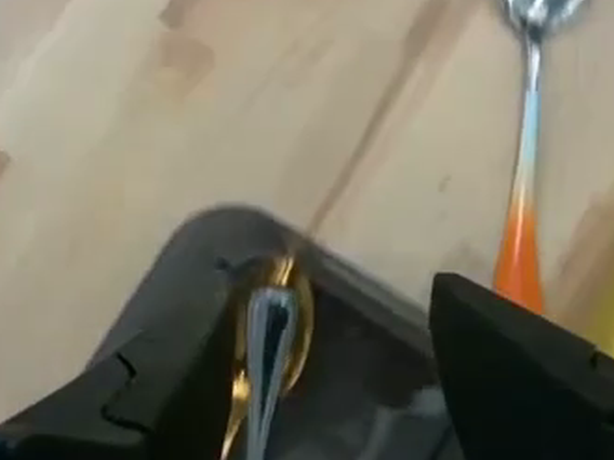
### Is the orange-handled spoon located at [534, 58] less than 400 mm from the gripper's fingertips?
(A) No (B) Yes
B

